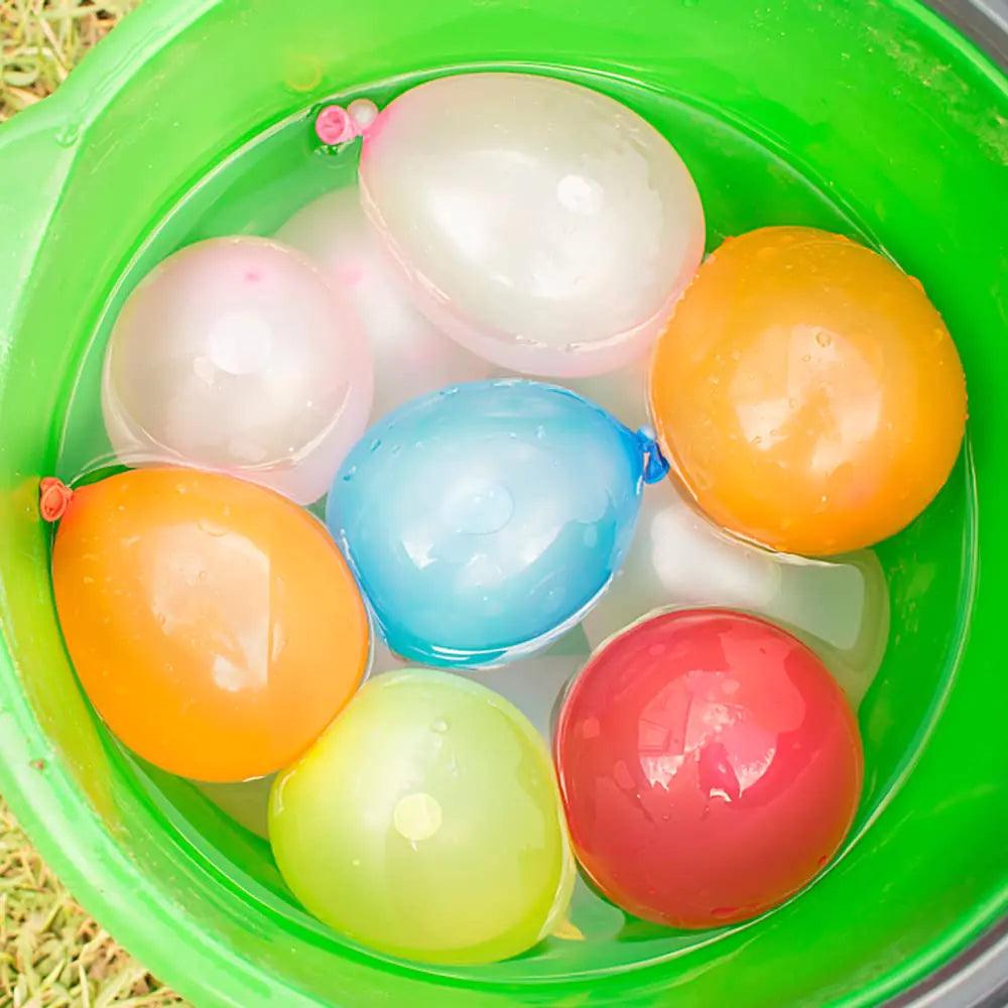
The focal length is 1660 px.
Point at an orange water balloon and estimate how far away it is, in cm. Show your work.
Pixel: (807, 393)
Endpoints: (729, 239), (883, 538)
Apparent size = √((883 − 729)² + (538 − 239)²) = 336 px
Physical size ≈ 7.8 cm
Depth = focal length × physical size / apparent size = 1660 × 7.8 / 336 = 38.5 cm
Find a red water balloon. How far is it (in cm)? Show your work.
Pixel: (706, 766)
Endpoints: (687, 926), (724, 612)
Apparent size = √((724 − 687)² + (926 − 612)²) = 316 px
Physical size ≈ 7.2 cm
Depth = focal length × physical size / apparent size = 1660 × 7.2 / 316 = 37.8 cm
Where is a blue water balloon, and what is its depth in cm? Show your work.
Pixel: (487, 518)
Endpoints: (360, 582), (647, 436)
Apparent size = √((647 − 360)² + (582 − 436)²) = 322 px
Physical size ≈ 7.4 cm
Depth = focal length × physical size / apparent size = 1660 × 7.4 / 322 = 38.1 cm
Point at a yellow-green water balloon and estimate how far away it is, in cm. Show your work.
Pixel: (426, 823)
Endpoints: (318, 741), (556, 919)
Apparent size = √((556 − 318)² + (919 − 741)²) = 297 px
Physical size ≈ 6.7 cm
Depth = focal length × physical size / apparent size = 1660 × 6.7 / 297 = 37.4 cm
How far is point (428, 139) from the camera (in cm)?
38.7
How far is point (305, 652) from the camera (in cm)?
36.7
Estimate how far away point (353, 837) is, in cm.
36.8
